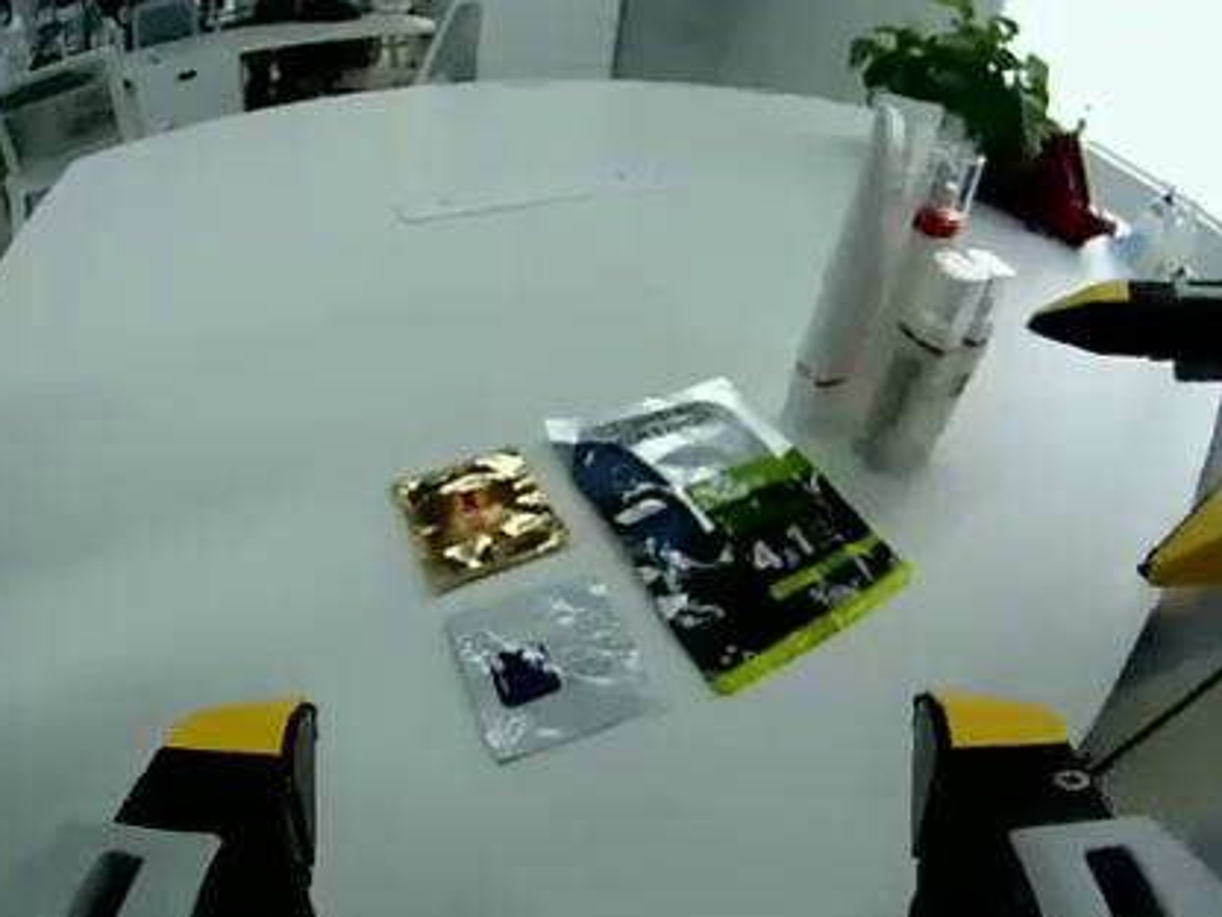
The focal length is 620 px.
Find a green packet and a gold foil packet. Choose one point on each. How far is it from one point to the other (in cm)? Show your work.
Green packet: pixel (756, 559), depth ~ 26.4 cm
Gold foil packet: pixel (483, 521), depth ~ 26.7 cm
Difference across the image ~ 12.1 cm
Depth difference = 26.7 - 26.4 = 0.3 cm
Distance = sqrt(difference across the image**2 + depth difference**2) = sqrt(12.1**2 + 0.3**2) = 12.1 cm
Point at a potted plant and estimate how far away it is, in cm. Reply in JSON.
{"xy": [964, 69], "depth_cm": 73.3}
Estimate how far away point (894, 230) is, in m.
0.27
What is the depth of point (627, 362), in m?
0.37
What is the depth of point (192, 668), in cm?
18.7
